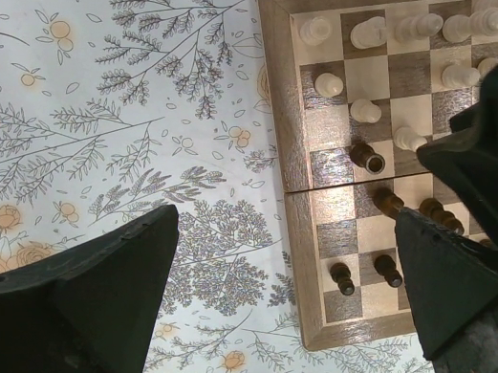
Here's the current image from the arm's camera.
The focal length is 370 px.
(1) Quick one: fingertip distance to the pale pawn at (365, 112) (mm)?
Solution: It measures 125mm.
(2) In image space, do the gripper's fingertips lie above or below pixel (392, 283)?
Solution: In the shot, the gripper's fingertips are above pixel (392, 283).
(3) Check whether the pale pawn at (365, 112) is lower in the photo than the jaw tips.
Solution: Nope.
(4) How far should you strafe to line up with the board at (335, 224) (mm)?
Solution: That's 37mm right.
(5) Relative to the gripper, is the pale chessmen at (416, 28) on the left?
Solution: Nope.
